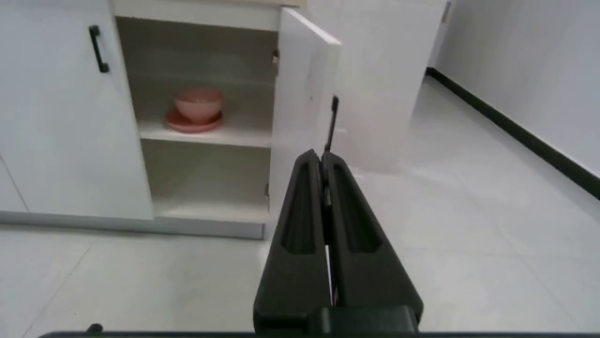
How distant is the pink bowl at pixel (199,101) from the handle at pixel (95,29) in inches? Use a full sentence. A string stretched from the handle at pixel (95,29) to the pink bowl at pixel (199,101) would measure 12.5 inches.
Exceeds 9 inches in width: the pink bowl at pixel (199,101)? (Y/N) N
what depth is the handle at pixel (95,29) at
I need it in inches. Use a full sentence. The estimated depth of the handle at pixel (95,29) from the camera is 26.1 inches.
